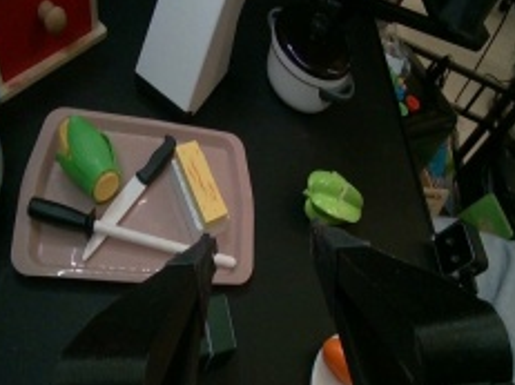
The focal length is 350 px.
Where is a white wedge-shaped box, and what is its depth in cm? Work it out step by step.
Location: (190, 14)
Edge pixels: (154, 8), (235, 34)
Size in the image = √((235 − 154)² + (34 − 8)²) = 85 px
True size ≈ 9.9 cm
Depth = focal length × true size / size in the image = 350 × 9.9 / 85 = 40.8 cm
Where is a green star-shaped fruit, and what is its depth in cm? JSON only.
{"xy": [335, 196], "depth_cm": 41.5}
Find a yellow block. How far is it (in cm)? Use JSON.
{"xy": [199, 181], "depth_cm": 37.6}
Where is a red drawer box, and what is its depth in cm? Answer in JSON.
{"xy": [43, 7], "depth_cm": 37.5}
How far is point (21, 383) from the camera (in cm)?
27.9
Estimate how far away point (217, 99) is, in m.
0.480
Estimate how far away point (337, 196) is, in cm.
41.5
